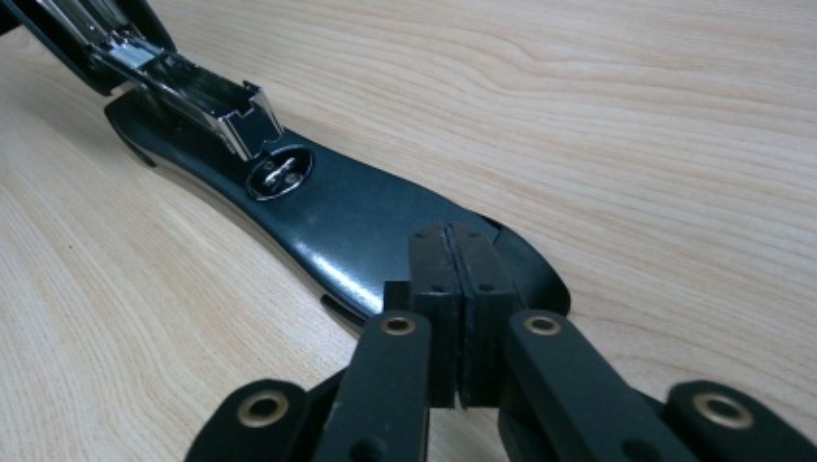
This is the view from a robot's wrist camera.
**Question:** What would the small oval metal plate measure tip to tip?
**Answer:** 2.6cm

